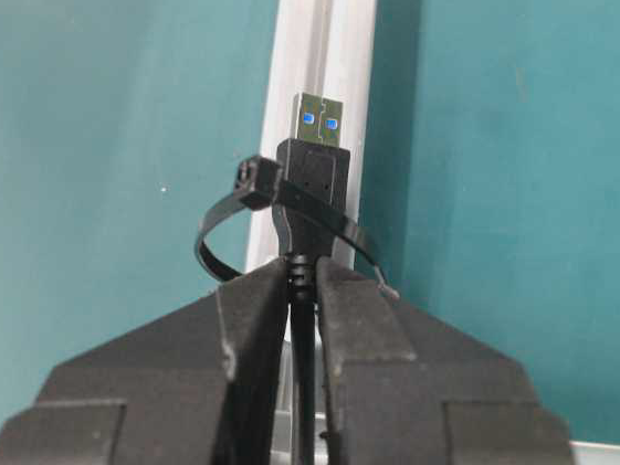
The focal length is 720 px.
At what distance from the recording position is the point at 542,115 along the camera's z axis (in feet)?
0.850

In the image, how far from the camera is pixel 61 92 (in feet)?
0.794

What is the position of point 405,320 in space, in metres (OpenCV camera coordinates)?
(0.014, 0.013, 0.107)

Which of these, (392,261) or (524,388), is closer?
(524,388)

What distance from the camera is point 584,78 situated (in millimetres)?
266

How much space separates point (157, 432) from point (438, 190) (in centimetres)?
18.2

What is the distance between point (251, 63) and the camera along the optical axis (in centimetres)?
24.9

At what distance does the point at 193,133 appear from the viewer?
0.791ft

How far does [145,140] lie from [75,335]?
0.221 feet

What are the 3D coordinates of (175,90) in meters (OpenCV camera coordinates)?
(-0.046, -0.048, 0.245)

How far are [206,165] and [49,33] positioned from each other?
0.072 meters

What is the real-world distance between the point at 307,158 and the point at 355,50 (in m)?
0.089

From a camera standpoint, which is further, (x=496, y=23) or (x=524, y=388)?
(x=496, y=23)

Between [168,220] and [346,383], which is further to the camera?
[168,220]

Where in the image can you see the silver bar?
(324, 45)

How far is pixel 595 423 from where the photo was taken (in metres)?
0.226

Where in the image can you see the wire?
[297, 268]

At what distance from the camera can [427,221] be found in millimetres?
242

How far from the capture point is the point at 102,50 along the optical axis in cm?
24.8
